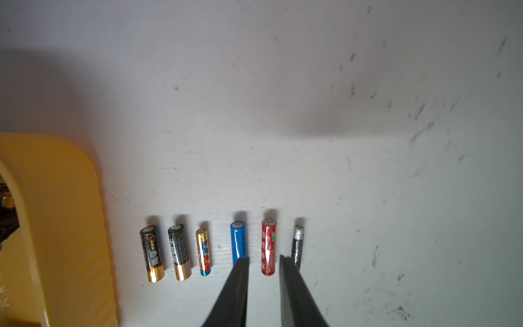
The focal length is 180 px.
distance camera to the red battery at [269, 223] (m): 0.164
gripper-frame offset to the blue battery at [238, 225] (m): 0.021 to the left, 0.033 down and 0.062 forward
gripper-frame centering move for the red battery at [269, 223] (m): 0.007 to the right and 0.031 down
